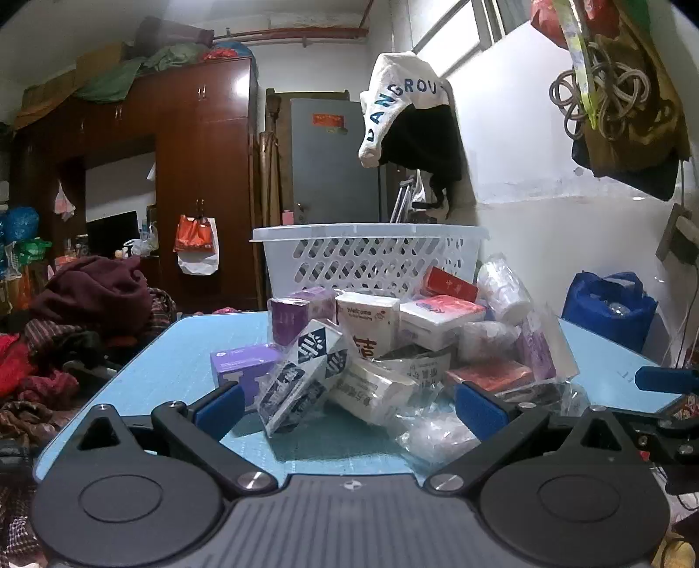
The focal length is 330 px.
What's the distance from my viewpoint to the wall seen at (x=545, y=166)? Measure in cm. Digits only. 83.0
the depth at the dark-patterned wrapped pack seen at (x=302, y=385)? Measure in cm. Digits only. 19.2
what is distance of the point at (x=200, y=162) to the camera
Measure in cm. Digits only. 213.3
